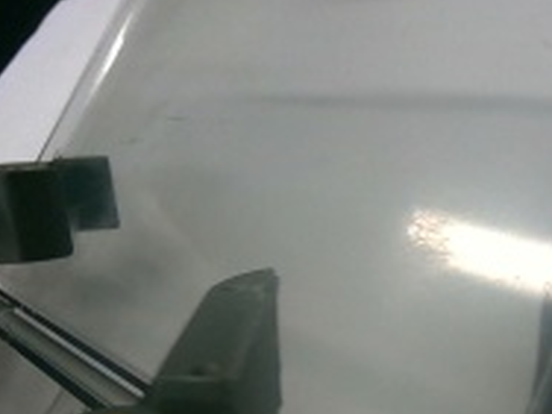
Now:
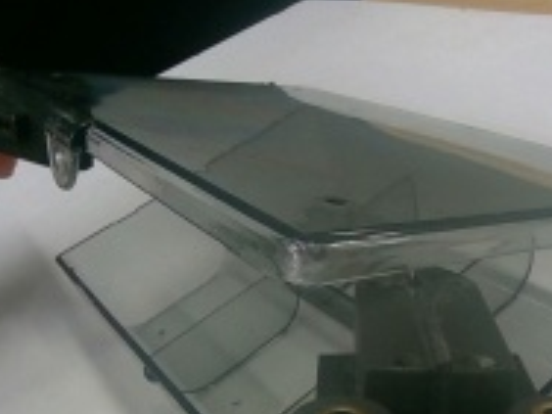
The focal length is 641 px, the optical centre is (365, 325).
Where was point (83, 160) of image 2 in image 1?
moved
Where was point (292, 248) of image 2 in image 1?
moved
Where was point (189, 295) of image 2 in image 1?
out of view
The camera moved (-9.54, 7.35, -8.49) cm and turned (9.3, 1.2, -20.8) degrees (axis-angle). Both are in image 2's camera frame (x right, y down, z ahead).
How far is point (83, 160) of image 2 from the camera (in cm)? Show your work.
Same point in image 1: it moved, so can't triangulate
Estimated depth ≈ 20.7 cm
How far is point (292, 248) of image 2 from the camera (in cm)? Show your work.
Same point in image 1: it moved, so can't triangulate
Estimated depth ≈ 9.0 cm
